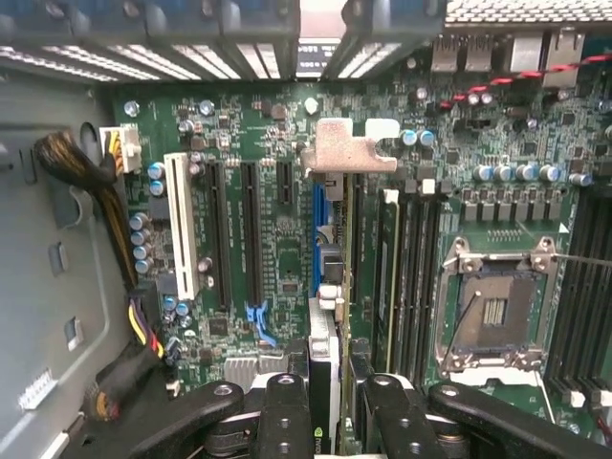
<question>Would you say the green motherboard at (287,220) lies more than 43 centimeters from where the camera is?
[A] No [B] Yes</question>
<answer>A</answer>
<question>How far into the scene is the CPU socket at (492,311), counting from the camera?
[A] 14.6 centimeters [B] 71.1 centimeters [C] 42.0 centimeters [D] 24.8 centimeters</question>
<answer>D</answer>
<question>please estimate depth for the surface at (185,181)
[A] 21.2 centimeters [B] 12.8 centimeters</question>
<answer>A</answer>
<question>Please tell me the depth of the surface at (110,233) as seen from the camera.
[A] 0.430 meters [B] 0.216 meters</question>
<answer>B</answer>
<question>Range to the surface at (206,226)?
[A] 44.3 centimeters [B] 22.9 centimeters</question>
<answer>B</answer>
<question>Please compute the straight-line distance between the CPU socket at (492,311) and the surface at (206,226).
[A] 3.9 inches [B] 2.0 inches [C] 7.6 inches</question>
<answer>C</answer>
